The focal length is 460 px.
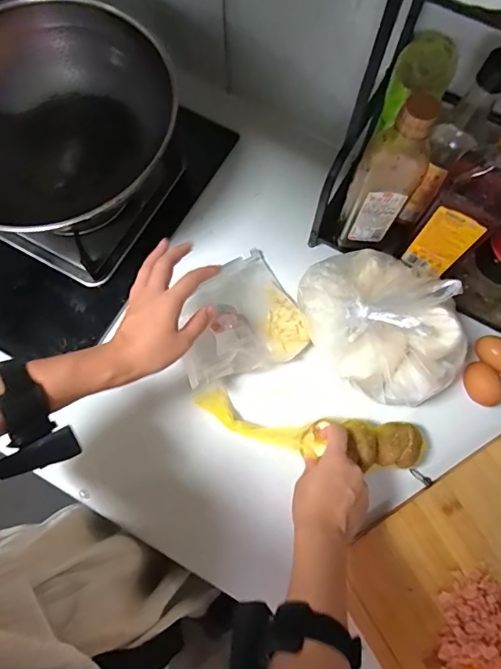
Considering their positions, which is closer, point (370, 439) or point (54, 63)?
point (370, 439)

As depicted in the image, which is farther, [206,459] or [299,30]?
[299,30]

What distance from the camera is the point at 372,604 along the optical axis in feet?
1.690

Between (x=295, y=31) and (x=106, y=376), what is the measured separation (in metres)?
0.582

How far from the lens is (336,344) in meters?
0.524

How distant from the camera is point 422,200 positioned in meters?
0.553

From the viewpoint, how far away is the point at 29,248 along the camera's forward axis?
2.038ft

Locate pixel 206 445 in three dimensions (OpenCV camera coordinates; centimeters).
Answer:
(-5.3, 13.6, 56.0)

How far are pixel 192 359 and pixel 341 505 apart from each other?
8.64 inches

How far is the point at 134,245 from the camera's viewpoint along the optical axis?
63.2 cm

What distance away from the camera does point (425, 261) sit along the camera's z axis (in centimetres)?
55.7

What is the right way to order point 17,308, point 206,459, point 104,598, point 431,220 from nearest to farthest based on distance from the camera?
1. point 104,598
2. point 431,220
3. point 206,459
4. point 17,308

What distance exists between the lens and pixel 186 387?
0.577 m

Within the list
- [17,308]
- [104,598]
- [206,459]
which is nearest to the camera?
[104,598]

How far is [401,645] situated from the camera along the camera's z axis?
0.496 m

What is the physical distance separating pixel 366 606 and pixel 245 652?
20.7 centimetres

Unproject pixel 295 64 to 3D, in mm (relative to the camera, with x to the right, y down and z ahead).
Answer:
(70, -419, 710)

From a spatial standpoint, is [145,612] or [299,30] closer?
[145,612]

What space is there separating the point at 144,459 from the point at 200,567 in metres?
0.143

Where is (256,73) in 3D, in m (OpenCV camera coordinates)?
(0.009, -0.406, 0.711)

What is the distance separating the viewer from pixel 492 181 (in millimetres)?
437

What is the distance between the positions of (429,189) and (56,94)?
0.490m

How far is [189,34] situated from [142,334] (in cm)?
47.3
